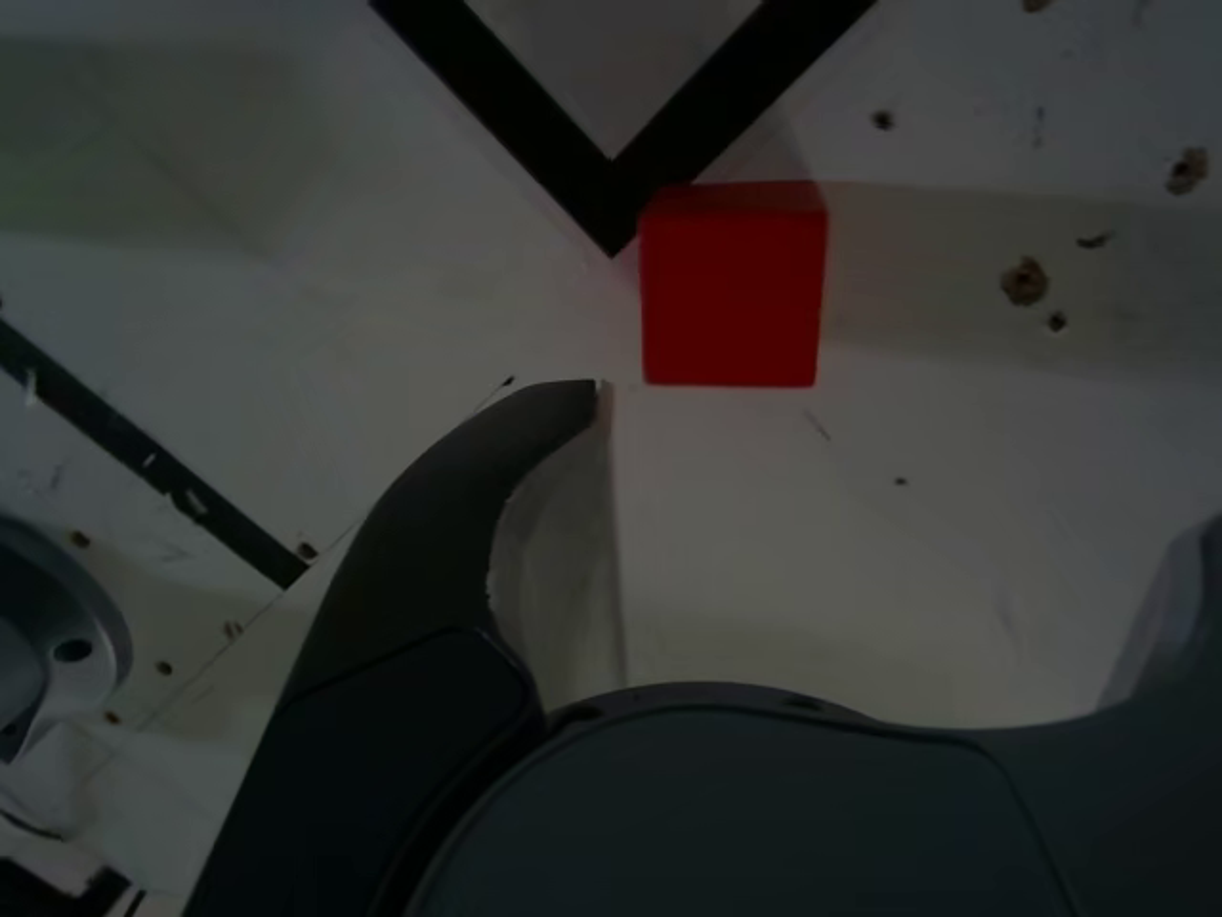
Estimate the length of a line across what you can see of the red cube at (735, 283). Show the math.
Real size ~ 3.8 cm
Endpoints: (640, 283), (823, 283)
Size in pixels = 823 - 640 = 183 px
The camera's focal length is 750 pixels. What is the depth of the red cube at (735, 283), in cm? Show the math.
Depth = focal length * real size / size in pixels = 750 * 3.8 / 183 = 15.6 cm
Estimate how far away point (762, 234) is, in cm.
15.0
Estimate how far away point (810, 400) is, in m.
0.215
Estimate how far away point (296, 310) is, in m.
0.231
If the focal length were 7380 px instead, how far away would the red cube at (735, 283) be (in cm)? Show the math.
Depth = focal length * real size / size in pixels = 7380 * 3.8 / 183 = 153.2 cm
